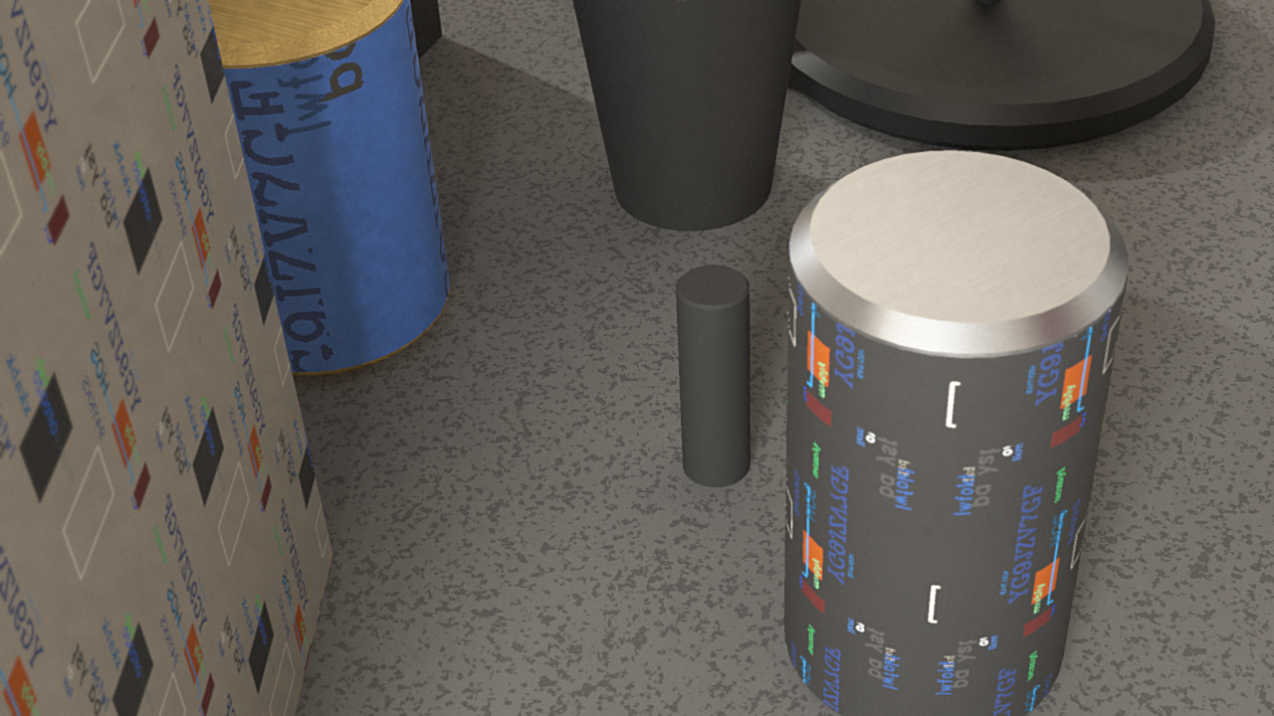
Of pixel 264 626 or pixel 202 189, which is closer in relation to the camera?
pixel 202 189

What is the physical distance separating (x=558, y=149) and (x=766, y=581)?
21.2cm

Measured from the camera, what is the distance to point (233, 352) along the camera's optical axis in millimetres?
362

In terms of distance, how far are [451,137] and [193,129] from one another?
26.9cm

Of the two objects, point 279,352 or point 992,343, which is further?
point 279,352

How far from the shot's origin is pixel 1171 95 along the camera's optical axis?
586 millimetres

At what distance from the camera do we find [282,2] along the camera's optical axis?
452 mm

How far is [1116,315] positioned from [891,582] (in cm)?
7.3

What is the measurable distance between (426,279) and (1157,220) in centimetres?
23.0

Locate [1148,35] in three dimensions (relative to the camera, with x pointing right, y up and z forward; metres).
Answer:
(0.177, 0.112, 0.601)

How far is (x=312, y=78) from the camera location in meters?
0.442

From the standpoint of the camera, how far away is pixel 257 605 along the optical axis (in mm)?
378

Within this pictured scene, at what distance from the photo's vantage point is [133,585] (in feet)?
0.988

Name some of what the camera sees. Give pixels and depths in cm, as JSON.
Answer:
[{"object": "can", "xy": [943, 430], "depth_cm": 33.0}]

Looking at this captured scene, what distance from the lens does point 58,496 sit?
0.268m

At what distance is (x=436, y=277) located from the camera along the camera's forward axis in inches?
20.15

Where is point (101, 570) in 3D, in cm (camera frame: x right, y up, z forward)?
(-8.8, -3.5, 28.6)

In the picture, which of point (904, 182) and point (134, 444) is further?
point (904, 182)
